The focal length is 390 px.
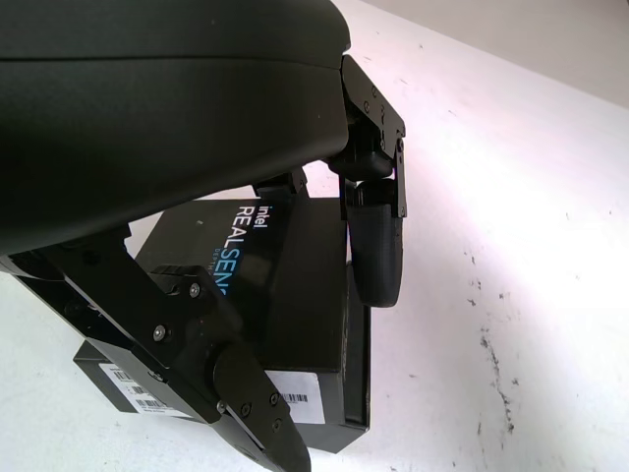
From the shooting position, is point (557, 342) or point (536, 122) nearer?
point (557, 342)

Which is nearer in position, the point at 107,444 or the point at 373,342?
the point at 107,444

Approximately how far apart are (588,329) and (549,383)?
0.266 ft

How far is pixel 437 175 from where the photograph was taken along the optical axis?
1.175 ft

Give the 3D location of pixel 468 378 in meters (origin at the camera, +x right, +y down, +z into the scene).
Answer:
(0.095, 0.090, 0.237)

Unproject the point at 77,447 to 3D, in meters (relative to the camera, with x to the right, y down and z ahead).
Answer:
(-0.090, 0.082, 0.145)

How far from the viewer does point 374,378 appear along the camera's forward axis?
214mm

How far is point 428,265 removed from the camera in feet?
0.932

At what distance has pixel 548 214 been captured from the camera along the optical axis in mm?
388

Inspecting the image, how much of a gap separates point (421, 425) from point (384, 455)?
0.029 m

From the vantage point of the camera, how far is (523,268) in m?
0.322

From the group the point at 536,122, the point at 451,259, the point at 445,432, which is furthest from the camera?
the point at 536,122

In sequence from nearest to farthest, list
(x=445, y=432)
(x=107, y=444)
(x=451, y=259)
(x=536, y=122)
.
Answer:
(x=107, y=444), (x=445, y=432), (x=451, y=259), (x=536, y=122)

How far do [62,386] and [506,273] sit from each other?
303mm

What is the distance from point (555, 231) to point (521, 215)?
1.57 inches

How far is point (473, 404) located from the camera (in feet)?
0.741

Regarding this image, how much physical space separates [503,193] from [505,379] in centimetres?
20.2

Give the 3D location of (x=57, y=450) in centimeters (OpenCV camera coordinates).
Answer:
(-9.6, 8.1, 14.2)

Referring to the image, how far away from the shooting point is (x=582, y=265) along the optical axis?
1.171 feet

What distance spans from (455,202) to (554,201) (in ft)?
0.476

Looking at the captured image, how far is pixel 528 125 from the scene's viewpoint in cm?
50.1

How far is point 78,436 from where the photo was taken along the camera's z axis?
148 millimetres

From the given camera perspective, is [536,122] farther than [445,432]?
Yes
